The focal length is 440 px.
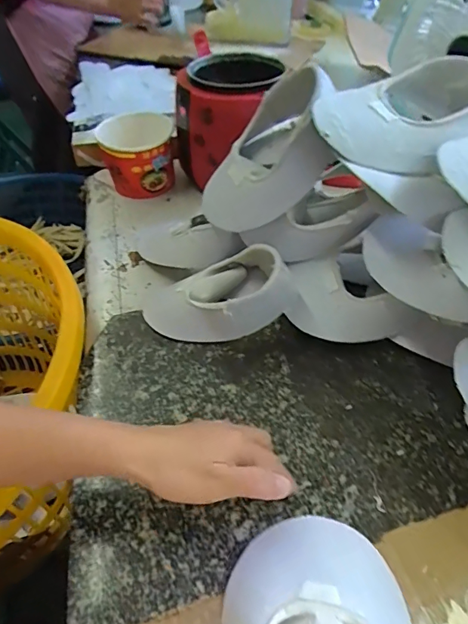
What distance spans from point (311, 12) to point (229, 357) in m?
1.413

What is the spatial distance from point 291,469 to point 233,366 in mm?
116

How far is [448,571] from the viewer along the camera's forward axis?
303 mm

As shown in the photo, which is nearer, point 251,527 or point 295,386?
point 251,527

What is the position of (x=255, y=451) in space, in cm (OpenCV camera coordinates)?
(1.5, 9.9, 31.3)

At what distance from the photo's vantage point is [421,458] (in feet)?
1.204

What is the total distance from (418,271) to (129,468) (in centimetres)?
28.5

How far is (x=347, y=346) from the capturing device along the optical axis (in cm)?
44.7

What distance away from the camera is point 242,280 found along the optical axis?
489 millimetres

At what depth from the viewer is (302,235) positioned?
0.464 m

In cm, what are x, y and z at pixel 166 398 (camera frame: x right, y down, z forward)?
(-6.4, 8.1, 41.4)

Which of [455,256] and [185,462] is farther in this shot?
[455,256]

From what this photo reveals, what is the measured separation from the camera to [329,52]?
1.089 m

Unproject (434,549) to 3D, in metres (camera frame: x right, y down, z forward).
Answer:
(0.142, 0.169, 0.313)

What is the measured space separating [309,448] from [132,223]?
43.6 cm

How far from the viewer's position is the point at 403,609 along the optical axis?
28.7 cm

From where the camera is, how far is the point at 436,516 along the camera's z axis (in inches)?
12.94

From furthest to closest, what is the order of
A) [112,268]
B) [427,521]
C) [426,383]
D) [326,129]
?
[112,268]
[426,383]
[326,129]
[427,521]

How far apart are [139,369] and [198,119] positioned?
36.2 centimetres

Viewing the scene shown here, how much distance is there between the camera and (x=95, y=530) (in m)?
0.335

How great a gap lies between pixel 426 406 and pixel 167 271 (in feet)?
1.070

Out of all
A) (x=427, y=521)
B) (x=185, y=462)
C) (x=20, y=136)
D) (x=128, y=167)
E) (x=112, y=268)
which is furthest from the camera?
(x=20, y=136)
